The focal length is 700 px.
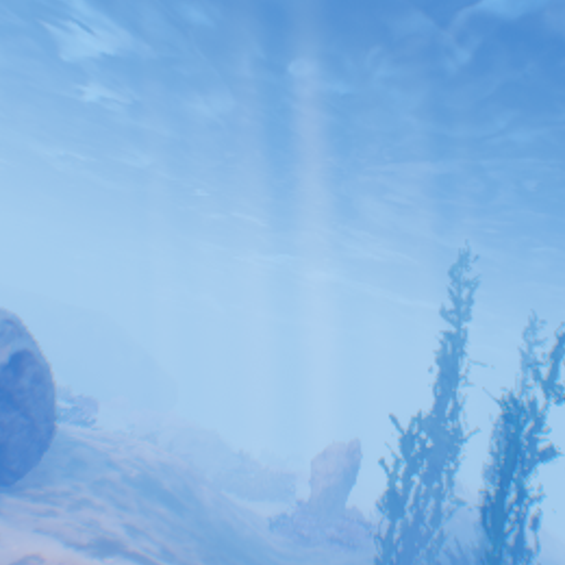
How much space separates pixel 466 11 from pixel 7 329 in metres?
11.5

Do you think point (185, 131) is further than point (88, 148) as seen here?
No

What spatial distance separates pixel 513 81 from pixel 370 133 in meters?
6.71

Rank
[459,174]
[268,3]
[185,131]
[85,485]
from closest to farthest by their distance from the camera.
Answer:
[85,485] → [268,3] → [459,174] → [185,131]

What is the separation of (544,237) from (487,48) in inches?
572

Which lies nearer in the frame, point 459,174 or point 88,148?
point 459,174

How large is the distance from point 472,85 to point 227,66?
7.80m

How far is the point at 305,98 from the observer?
2206 cm

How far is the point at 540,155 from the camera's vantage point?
21.2m

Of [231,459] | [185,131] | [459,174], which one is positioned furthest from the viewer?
[231,459]

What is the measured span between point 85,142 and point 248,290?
33522 millimetres

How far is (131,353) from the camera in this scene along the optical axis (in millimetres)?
48619

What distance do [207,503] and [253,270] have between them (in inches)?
1516

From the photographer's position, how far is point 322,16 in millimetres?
16944

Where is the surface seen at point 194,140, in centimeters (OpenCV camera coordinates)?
(-360, -618, 2911)

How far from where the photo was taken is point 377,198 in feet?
98.3

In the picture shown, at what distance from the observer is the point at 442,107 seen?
65.4 feet

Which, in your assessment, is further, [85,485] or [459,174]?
[459,174]

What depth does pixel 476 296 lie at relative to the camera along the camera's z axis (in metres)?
43.0

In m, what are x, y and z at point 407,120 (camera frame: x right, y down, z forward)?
(4.06, -5.28, 21.48)

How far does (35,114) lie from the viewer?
31.7 m

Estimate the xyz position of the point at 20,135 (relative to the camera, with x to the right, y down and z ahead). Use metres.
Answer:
(-13.15, -7.74, 35.90)

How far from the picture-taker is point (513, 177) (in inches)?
924
